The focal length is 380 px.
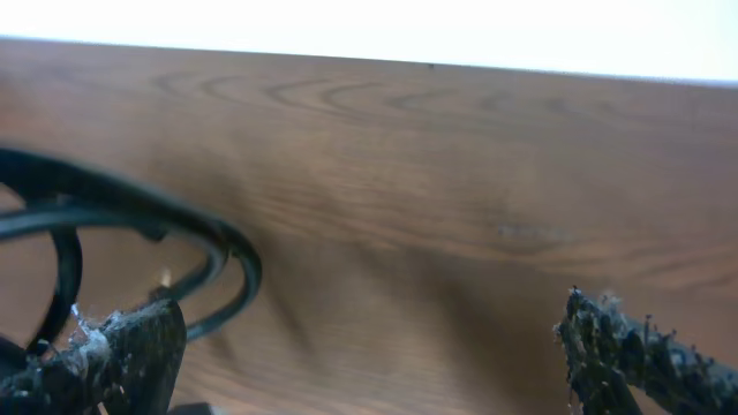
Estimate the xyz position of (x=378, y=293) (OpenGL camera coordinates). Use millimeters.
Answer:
(14, -92, -391)

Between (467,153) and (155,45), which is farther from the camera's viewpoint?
(155,45)

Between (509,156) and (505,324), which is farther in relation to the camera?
(509,156)

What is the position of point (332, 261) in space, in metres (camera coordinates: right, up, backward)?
(-0.036, -0.062, -0.415)

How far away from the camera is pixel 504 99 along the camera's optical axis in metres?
0.56

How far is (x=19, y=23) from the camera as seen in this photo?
2.320ft

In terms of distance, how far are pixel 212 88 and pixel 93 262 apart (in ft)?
1.04

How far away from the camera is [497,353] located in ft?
1.15

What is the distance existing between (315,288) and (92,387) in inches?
13.26

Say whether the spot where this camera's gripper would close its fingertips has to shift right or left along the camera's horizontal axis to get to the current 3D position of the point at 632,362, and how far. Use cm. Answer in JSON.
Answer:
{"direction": "right", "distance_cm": 5.1}

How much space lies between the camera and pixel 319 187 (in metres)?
0.48

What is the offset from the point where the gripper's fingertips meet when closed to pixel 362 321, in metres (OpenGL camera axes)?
(-0.003, -0.081, -0.280)

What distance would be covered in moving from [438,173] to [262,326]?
0.28 metres

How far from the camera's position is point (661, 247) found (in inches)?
15.99

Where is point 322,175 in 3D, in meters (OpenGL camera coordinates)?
(-0.056, 0.039, -0.488)

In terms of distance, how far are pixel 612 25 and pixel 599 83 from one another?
0.08m

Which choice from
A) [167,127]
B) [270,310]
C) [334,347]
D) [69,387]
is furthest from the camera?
[167,127]

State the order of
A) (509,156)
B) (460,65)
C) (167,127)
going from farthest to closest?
(460,65) → (167,127) → (509,156)

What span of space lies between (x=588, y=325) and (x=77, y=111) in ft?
2.42

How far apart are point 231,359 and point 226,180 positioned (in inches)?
9.03

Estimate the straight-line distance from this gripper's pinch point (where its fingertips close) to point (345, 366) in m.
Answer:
0.28

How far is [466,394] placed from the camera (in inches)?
13.07

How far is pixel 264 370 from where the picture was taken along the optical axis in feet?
1.15

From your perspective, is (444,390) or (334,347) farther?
(334,347)

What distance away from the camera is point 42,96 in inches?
24.21

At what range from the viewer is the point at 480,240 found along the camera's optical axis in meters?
0.42

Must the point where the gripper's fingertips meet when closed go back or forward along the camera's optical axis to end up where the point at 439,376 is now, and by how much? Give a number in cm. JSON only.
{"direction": "forward", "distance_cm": 24.7}
